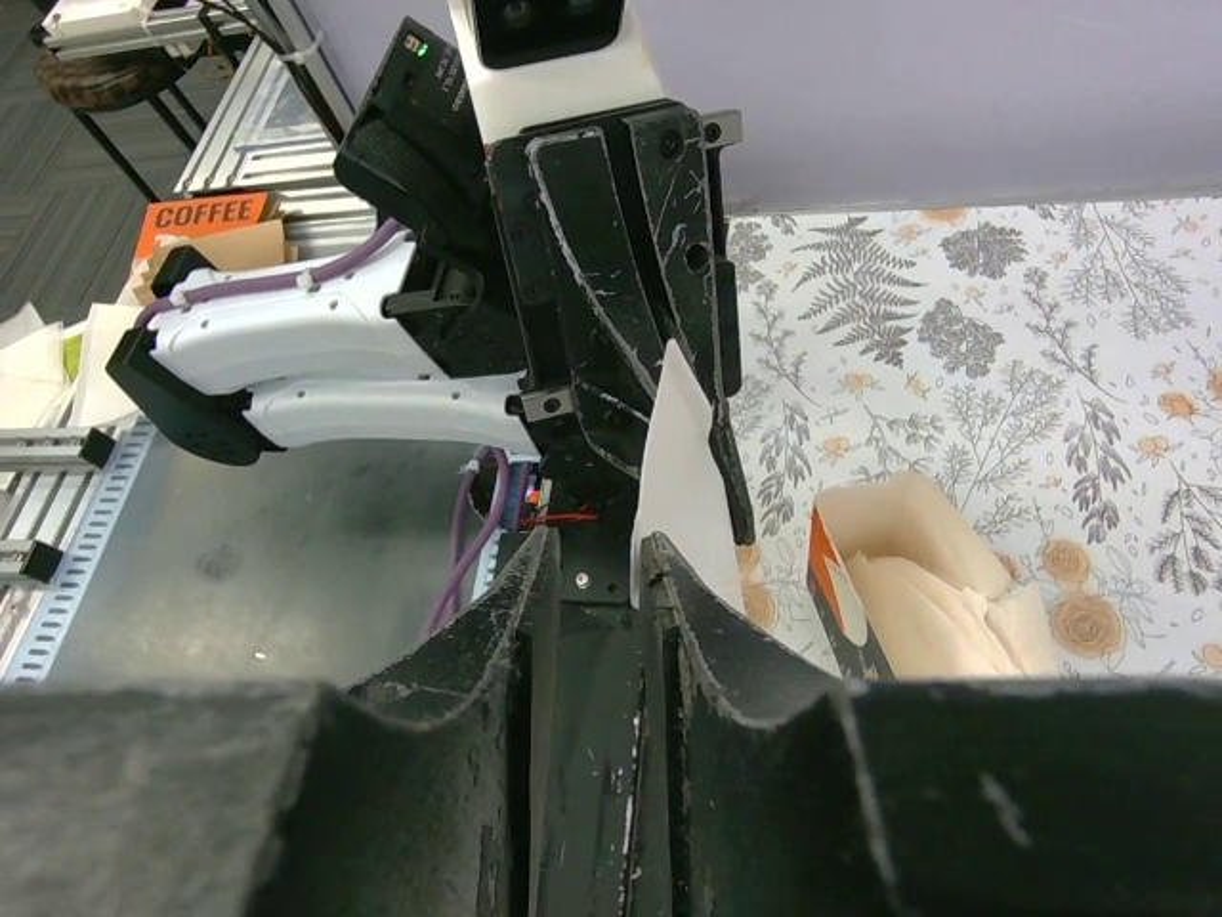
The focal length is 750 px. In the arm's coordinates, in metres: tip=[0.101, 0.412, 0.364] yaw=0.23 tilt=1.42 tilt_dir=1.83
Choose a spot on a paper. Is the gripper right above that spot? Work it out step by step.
Paper: at (684, 507)
Going straight down, the gripper lands at: (705, 784)
Gap right in the image ≈ 0.017 m (measured parallel to the ground, though from here the point appears left of the landing spot)
Gap up in the image ≈ 0.022 m
Image right, in the arm's axes = (cos(yaw), sin(yaw)) = (cos(0.23), sin(0.23)) = (0.974, 0.228)
Image up, in the arm's axes = (-sin(yaw), cos(yaw)) = (-0.228, 0.974)
Move = gap right × image right + gap up × image up = 0.017 × (0.974, 0.228) + 0.022 × (-0.228, 0.974) = (0.012, 0.025) m
Goal = tip + move = (0.101, 0.412) + (0.012, 0.025) = (0.113, 0.437) m
Length of the move = √(0.012² + 0.025²) = 0.028 m
Lined up (within 0.02 m)? 0.028 ≥ 0.02, so no
